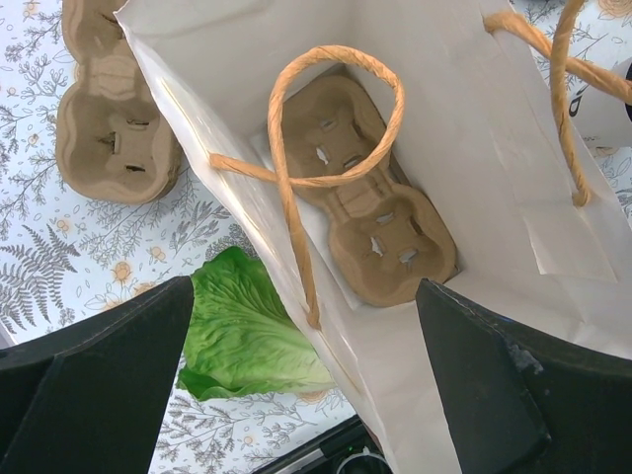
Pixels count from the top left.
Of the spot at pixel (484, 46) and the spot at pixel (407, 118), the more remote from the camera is the spot at pixel (407, 118).
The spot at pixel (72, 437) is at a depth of 7.5 cm.
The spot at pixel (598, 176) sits 13.5 cm from the camera.
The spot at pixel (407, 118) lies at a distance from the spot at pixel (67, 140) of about 29.0 cm.
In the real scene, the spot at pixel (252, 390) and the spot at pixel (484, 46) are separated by 29.3 cm, point to point.
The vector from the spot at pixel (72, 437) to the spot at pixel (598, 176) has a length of 17.2 cm.
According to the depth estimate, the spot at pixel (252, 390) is 32.7 cm from the camera.
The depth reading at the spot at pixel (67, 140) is 33.9 cm.
